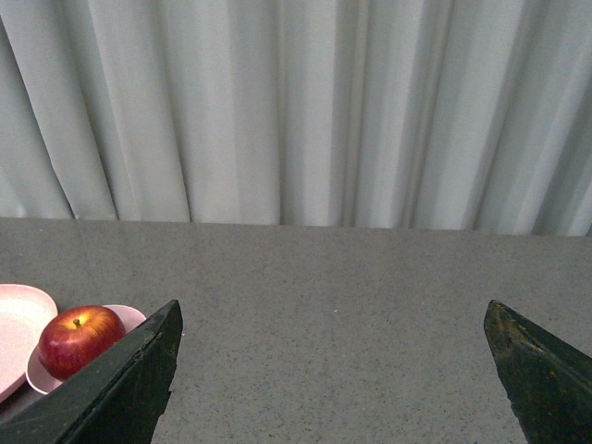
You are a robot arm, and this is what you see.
(1) The point at (453, 162) — depth? Reply in plain English.
Solution: Approximately 67.0 centimeters.
(2) The point at (401, 20) — depth? Reply in plain English.
Solution: Approximately 55.3 centimeters.
(3) The point at (147, 64) — depth? Reply in plain English.
Solution: Approximately 56.0 centimeters.
(4) The point at (505, 134) — depth? Reply in plain English.
Solution: Approximately 66.1 centimeters.
(5) The point at (529, 47) — depth? Reply in plain English.
Solution: Approximately 58.0 centimeters.
(6) The point at (25, 291) — depth? Reply in plain English.
Solution: Approximately 50.4 centimeters.
